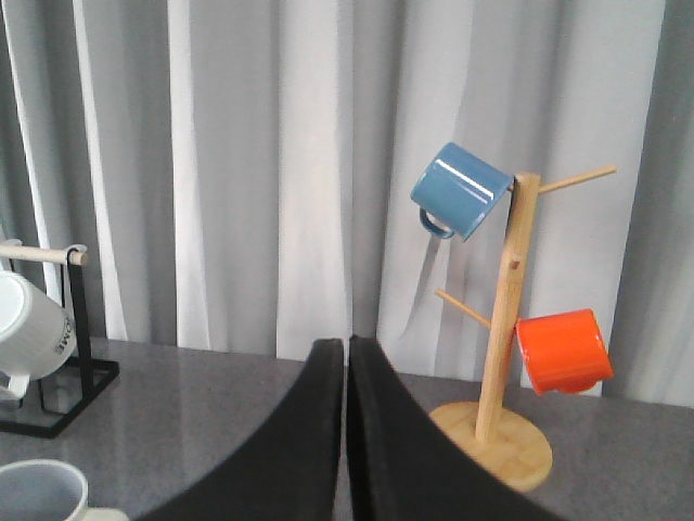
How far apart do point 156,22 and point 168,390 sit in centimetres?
42.5

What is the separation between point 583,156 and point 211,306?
478mm

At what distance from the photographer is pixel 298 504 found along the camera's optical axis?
2.36 inches

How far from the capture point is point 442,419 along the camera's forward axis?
0.581 m

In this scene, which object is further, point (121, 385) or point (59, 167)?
point (59, 167)

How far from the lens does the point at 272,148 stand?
64.4 centimetres

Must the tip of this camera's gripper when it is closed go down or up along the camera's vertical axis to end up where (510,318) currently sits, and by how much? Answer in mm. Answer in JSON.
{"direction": "down", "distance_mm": 34}

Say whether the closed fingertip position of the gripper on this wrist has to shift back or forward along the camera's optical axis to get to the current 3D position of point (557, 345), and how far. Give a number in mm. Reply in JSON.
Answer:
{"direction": "forward", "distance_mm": 365}

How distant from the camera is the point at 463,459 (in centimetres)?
6.9

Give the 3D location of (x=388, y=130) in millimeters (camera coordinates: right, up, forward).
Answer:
(52, 135, 618)

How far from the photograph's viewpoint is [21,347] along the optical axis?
0.493 metres

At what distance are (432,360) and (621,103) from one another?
361 mm

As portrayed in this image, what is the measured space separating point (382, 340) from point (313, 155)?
0.251 m

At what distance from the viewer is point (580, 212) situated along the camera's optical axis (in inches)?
23.12

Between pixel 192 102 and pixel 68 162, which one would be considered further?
pixel 68 162

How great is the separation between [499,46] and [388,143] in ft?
0.507

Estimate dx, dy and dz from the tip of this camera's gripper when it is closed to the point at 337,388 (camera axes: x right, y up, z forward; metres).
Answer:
(-0.004, 0.006, -0.019)

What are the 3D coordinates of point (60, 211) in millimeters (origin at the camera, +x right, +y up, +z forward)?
(-370, 48, 703)

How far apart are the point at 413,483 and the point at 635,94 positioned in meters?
0.578

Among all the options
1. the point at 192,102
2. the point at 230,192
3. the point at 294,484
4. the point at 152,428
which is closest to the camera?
the point at 294,484

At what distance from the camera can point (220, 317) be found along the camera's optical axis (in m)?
0.712

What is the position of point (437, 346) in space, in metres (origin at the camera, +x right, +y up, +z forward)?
(0.119, -0.124, 0.674)

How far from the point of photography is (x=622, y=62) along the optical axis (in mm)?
530

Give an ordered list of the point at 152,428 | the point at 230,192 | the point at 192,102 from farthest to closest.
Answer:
1. the point at 230,192
2. the point at 192,102
3. the point at 152,428

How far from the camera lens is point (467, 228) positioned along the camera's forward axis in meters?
0.465

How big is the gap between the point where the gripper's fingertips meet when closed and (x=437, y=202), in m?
0.371

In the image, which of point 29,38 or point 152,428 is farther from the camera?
point 29,38
